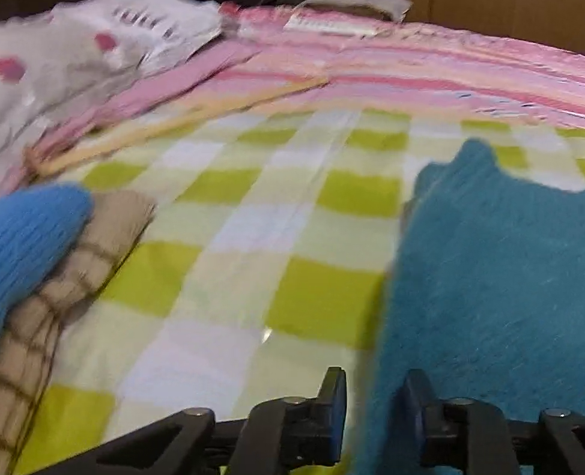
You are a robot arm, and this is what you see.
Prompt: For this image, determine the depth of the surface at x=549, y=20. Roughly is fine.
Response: 1707 mm

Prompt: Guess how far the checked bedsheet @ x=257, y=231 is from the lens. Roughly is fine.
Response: 285 mm

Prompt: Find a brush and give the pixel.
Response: Brush not visible

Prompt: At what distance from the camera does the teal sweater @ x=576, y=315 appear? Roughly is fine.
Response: 163 mm

